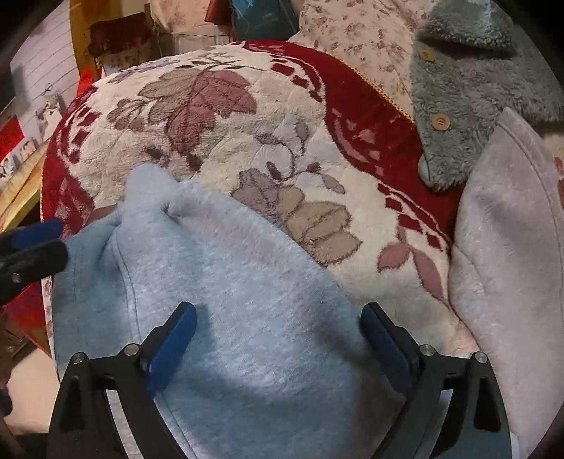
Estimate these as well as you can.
Question: Estimate the distance from the camera to the spot at pixel [332, 162].
Options: 399 millimetres | 240 millimetres
Answer: 240 millimetres

Question: Let me know the depth of the spot at pixel [336, 425].
Options: 226 millimetres | 72 millimetres | 128 millimetres
Answer: 72 millimetres

Question: What's the straight distance from the spot at pixel [332, 162] over to the spot at pixel [294, 65]?
Options: 173 millimetres | 291 millimetres | 816 millimetres | 487 millimetres
Answer: 173 millimetres

Question: Please verify whether the lens is less than 240 millimetres from the spot at pixel [248, 212].
Options: No | Yes
Answer: Yes

Question: Can you tell how far the spot at pixel [294, 65] is from the camera?
Options: 241 millimetres | 122 millimetres
Answer: 241 millimetres

Question: Can you tell me whether the spot at pixel [351, 70] or the spot at pixel [141, 244] is closer to the camera?
Options: the spot at pixel [351, 70] | the spot at pixel [141, 244]
Answer: the spot at pixel [141, 244]

Question: What's the depth to the spot at pixel [457, 303]?
Options: 84 millimetres | 126 millimetres
Answer: 126 millimetres

